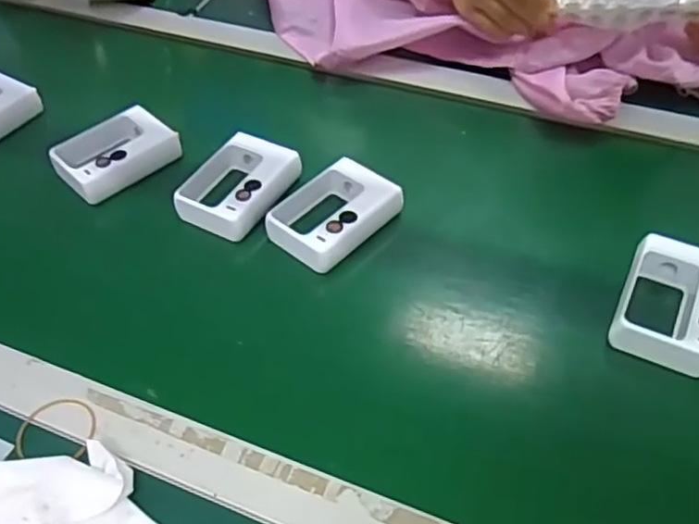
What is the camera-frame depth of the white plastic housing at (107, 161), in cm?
56.4
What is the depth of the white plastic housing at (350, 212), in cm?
50.9
